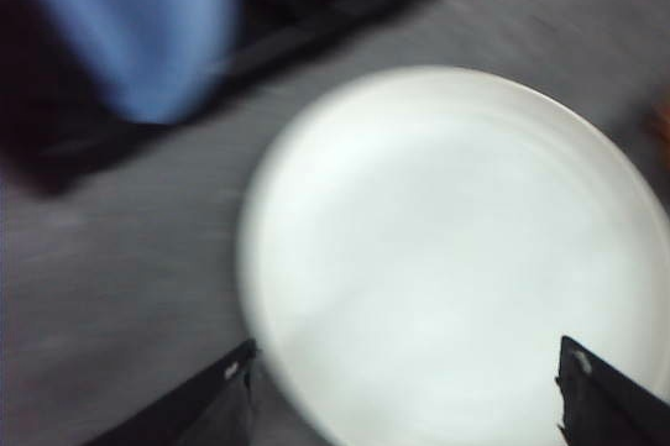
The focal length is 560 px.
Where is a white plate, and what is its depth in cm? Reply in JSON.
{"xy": [441, 223], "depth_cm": 29.1}
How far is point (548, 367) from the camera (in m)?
0.272
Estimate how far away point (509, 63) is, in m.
0.335
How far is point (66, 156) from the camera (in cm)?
26.7
